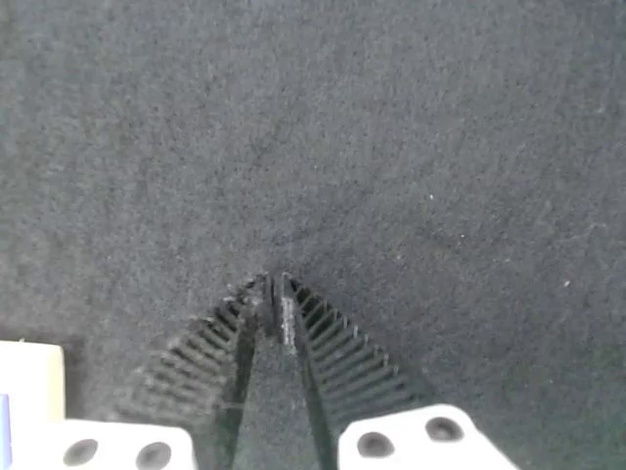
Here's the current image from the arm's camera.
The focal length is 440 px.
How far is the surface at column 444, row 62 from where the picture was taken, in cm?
Looking through the camera, the surface at column 444, row 62 is about 11.7 cm away.
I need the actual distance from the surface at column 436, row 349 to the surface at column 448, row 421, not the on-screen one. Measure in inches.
The surface at column 436, row 349 and the surface at column 448, row 421 sit about 2.1 in from each other.
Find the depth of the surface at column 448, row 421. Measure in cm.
From the lens, the surface at column 448, row 421 is about 7.9 cm away.
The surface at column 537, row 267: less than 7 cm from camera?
nope
